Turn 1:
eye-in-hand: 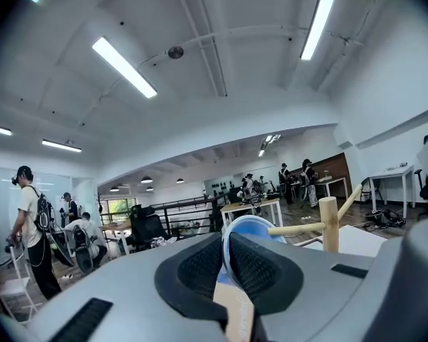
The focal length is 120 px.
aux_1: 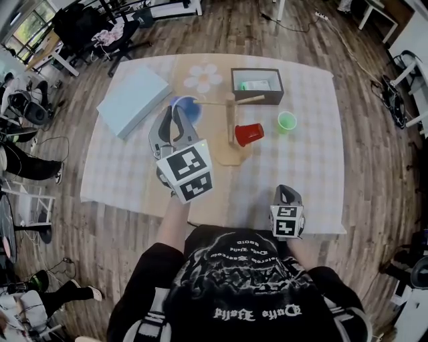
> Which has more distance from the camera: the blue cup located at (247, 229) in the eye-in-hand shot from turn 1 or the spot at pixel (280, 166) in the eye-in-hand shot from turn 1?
the spot at pixel (280, 166) in the eye-in-hand shot from turn 1
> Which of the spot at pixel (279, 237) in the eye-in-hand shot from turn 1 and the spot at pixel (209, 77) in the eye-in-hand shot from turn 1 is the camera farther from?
the spot at pixel (209, 77) in the eye-in-hand shot from turn 1
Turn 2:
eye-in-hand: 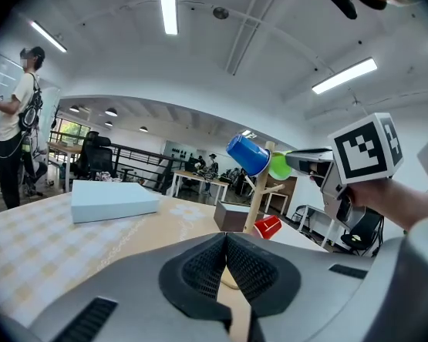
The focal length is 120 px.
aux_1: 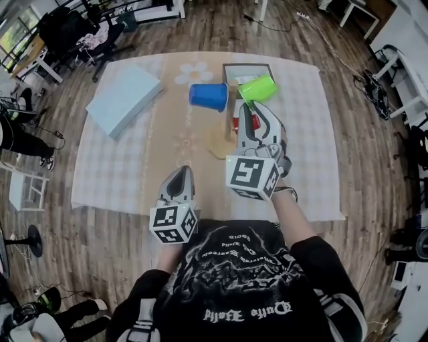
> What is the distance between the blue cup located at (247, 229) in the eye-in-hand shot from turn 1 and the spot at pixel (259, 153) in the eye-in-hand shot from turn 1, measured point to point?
17.1 feet
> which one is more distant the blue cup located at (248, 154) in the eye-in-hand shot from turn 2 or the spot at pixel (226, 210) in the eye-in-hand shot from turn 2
the spot at pixel (226, 210) in the eye-in-hand shot from turn 2
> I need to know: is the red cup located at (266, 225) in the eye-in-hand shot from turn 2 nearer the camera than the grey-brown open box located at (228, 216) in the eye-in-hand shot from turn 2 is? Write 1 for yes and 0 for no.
1
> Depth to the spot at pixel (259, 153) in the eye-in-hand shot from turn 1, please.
16.0 feet
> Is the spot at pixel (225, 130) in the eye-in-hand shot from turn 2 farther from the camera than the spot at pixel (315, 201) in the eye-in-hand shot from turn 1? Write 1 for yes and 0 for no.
1
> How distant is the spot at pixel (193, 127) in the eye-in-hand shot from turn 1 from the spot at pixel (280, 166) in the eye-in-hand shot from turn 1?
12.9 feet
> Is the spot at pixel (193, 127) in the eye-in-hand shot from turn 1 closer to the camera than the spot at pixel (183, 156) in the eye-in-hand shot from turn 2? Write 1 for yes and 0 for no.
1
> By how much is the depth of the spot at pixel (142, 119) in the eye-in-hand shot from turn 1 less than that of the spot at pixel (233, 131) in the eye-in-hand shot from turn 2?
6.8 feet
